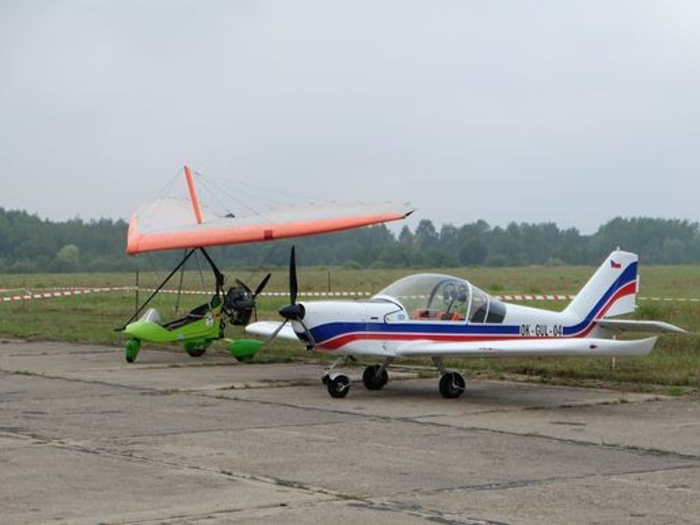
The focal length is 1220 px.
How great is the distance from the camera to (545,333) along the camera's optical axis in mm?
16138

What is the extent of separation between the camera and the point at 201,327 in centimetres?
2061

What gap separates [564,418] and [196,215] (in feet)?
35.1

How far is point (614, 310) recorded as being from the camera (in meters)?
16.7

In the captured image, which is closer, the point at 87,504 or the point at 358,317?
the point at 87,504

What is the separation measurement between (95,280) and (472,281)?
2444 centimetres

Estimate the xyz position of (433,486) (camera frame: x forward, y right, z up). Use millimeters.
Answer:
(9070, 622, -1672)

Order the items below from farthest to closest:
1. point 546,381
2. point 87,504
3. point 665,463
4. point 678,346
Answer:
point 678,346 → point 546,381 → point 665,463 → point 87,504

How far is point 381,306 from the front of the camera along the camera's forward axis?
15406 millimetres

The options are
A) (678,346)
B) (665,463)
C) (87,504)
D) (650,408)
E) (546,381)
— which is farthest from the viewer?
(678,346)

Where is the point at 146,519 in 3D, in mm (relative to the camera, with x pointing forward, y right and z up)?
(7860, -1315, -1658)

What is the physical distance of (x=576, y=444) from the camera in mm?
11287

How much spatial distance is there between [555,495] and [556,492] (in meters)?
0.11

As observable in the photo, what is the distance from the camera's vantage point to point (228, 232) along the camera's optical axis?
2017 cm

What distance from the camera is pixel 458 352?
14.7m

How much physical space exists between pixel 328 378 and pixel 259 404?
1060 mm

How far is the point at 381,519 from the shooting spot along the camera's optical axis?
311 inches

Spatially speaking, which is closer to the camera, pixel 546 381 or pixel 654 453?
pixel 654 453

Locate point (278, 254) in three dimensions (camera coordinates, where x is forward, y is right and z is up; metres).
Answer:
(39.47, -2.33, 0.25)

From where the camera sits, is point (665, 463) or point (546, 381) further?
point (546, 381)

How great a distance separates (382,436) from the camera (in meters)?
11.8

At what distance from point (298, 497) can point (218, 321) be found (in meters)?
12.3

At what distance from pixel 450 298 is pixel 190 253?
7070mm
